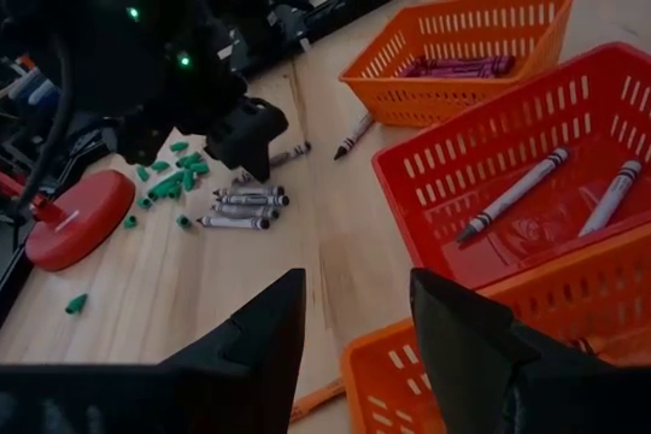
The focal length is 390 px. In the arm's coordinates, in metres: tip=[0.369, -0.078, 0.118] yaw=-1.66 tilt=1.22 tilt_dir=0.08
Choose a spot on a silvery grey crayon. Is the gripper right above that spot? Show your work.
Silvery grey crayon: pixel (553, 160)
Spot straight below the gripper: (455, 427)
Error right in the image: about 0.096 m
Error up in the image: about 0.134 m
Image right, in the arm's axes = (cos(yaw), sin(yaw)) = (cos(-1.66), sin(-1.66)) = (-0.089, -0.996)
Image up, in the arm's axes = (-sin(yaw), cos(yaw)) = (0.996, -0.089)
Move = error right * image right + error up * image up = 0.096 * (-0.089, -0.996) + 0.134 * (0.996, -0.089) = (0.125, -0.108) m
Target = tip + move = (0.369, -0.078) + (0.125, -0.108) = (0.494, -0.186) m
Length of the move = sqrt(0.125^2 + (-0.108)^2) = 0.165 m
Lined up (within 0.02 m)? 0.165 >= 0.02, so no
